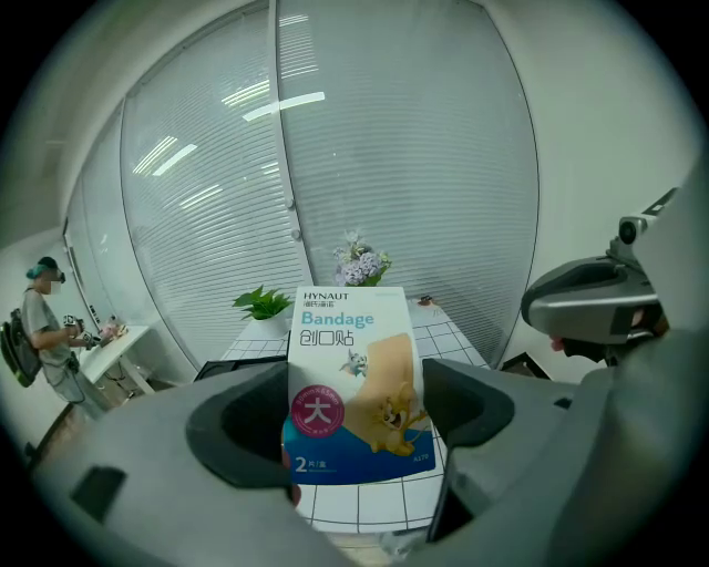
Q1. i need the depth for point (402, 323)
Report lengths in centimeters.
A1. 10.9 centimetres

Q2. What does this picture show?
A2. It shows a wide-angle view of a gripper holding a Hynaut bandage box in a room with plants on a tiled-looking table and a person standing off to the left.

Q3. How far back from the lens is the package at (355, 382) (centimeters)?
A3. 9.0 centimetres

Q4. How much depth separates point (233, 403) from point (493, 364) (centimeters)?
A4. 88.4 centimetres

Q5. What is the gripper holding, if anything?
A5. A small box of bandages.

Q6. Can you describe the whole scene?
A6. A gripper holds up a bandage box with cartoon characters on it, above a table with a white grid-patterned top. A green potted plant and some light purple flowers stand behind the box, in front of glass panels with closed blinds. On the left, a person wearing a backpack stands by a white table, and part of another gripper-like device shows on the right.

